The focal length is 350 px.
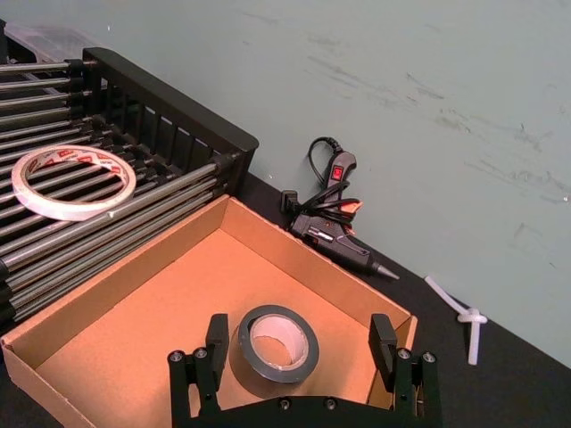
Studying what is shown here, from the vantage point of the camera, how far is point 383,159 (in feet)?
1.191

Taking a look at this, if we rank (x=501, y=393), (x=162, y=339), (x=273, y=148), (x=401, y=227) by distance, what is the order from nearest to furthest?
1. (x=162, y=339)
2. (x=501, y=393)
3. (x=401, y=227)
4. (x=273, y=148)

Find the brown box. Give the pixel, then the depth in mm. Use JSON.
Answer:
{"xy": [135, 330], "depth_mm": 241}

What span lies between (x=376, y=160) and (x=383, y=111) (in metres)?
0.051

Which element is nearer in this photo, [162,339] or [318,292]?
[162,339]

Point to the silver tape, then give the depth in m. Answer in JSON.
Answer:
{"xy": [267, 385], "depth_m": 0.224}

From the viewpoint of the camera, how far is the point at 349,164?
36.3 centimetres

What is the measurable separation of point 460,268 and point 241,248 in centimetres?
23.4

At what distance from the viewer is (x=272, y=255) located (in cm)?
33.2

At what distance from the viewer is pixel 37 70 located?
0.321m

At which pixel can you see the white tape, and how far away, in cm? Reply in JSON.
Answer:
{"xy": [67, 211], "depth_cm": 27.4}

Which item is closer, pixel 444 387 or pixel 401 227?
pixel 444 387

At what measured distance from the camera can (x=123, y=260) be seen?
23.4cm

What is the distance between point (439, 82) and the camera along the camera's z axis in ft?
1.021

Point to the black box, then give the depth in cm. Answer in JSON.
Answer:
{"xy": [169, 90], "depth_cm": 34.8}

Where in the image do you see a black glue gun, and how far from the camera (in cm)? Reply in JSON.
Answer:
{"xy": [335, 228], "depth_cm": 36.1}

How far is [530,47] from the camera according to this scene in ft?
0.895

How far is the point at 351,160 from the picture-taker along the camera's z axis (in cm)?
36.4

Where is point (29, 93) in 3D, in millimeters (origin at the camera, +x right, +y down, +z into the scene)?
(-264, -129, 356)

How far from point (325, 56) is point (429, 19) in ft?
0.325

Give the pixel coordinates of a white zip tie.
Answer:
(475, 317)

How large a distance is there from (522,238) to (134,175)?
1.229 feet

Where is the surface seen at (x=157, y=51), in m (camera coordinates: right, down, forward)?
(-0.166, -0.214, 0.443)
